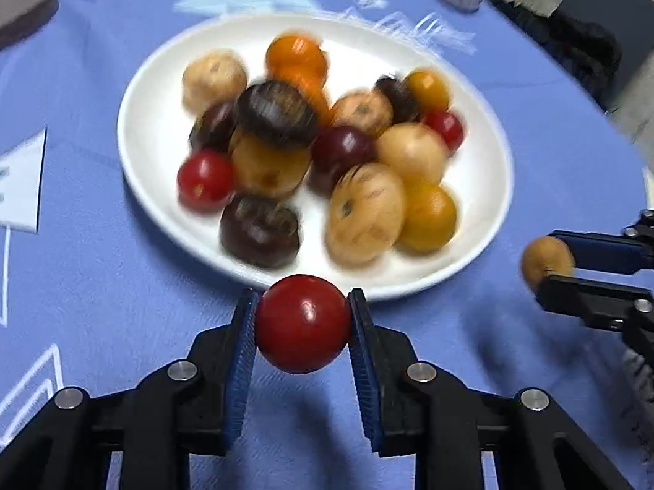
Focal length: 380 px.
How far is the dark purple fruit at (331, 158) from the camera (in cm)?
21.1
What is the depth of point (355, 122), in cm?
23.0
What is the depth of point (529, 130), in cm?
31.3
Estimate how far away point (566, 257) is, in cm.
13.8
